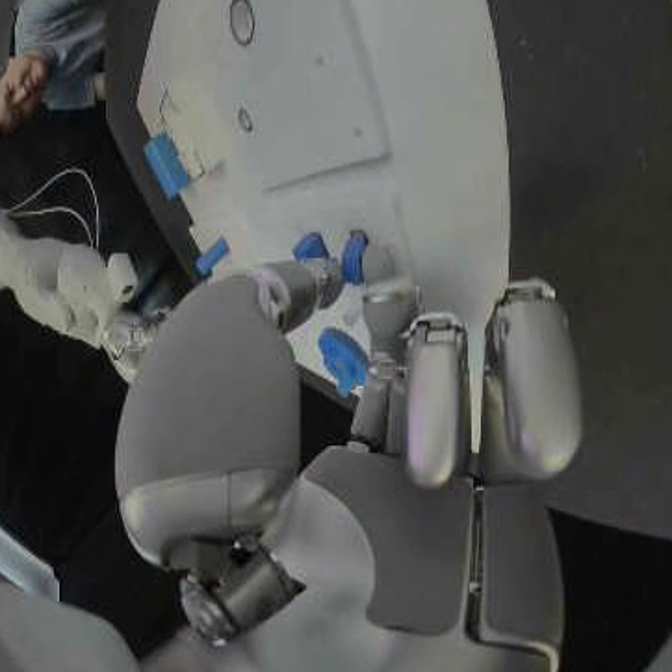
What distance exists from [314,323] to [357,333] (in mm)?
59

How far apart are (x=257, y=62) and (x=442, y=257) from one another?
0.422ft

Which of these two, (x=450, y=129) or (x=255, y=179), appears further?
(x=255, y=179)

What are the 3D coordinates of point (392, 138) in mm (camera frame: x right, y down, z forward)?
(25, -69, 95)

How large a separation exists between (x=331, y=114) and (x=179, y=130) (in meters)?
0.162

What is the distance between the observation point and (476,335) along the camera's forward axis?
0.441ft

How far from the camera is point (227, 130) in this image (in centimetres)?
14.8

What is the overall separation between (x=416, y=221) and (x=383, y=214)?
17 mm

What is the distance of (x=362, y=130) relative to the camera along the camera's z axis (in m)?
0.094

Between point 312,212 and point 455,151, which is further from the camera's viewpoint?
point 312,212

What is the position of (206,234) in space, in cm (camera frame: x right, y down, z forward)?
(-17.3, -10.5, 30.0)

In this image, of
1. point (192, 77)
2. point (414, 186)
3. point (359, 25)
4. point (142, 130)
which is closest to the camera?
point (359, 25)

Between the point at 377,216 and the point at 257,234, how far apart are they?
0.136m

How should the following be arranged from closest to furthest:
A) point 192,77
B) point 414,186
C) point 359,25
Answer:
point 359,25 → point 414,186 → point 192,77

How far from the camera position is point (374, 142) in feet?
0.311

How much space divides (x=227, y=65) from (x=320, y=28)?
7.6 centimetres

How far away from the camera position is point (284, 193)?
16.1cm

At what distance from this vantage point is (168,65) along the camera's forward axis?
14.1 centimetres

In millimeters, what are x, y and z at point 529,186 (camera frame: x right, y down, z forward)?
(75, -44, 73)

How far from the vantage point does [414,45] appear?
64mm

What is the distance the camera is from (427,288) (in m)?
0.138

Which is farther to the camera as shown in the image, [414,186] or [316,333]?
[316,333]

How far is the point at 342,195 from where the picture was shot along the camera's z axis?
5.15 inches
